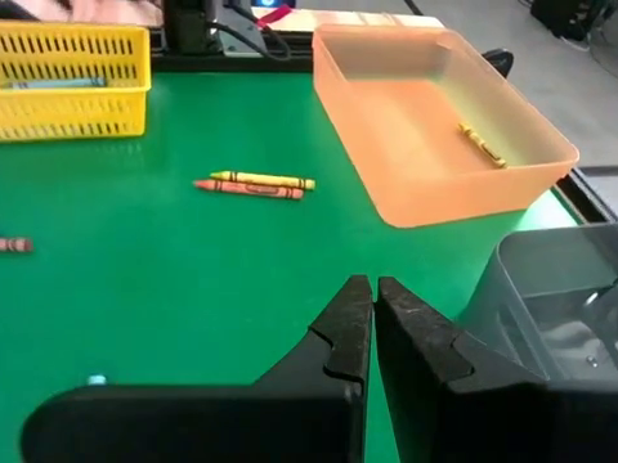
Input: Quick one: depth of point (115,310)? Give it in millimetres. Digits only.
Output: 289
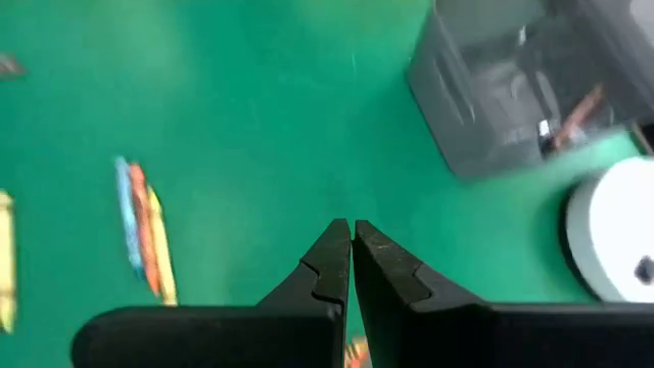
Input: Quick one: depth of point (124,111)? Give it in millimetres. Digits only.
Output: 264
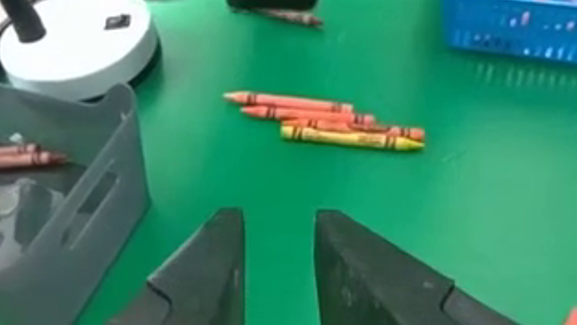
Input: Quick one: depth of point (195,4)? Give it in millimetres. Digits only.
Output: 524
